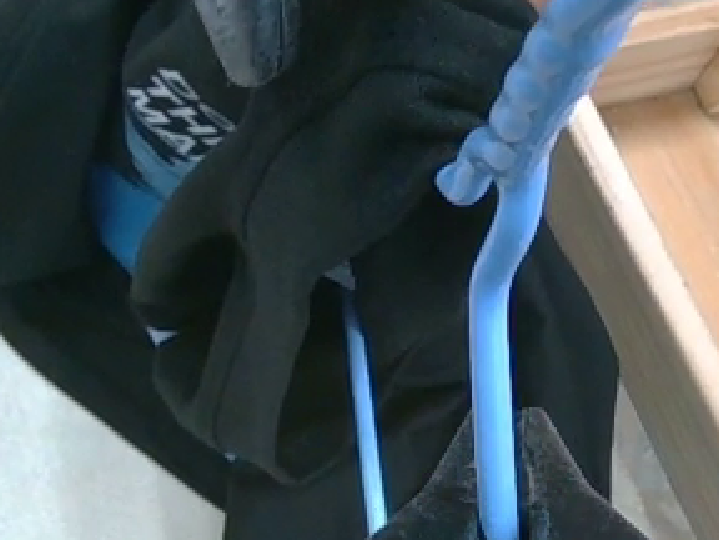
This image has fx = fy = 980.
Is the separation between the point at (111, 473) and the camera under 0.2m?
No
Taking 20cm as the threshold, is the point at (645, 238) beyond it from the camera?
Yes
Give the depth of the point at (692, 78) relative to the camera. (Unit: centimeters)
44.3cm
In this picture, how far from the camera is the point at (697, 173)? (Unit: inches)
17.1in
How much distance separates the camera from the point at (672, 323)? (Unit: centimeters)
34.6cm
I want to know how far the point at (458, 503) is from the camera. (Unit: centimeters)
10.1cm
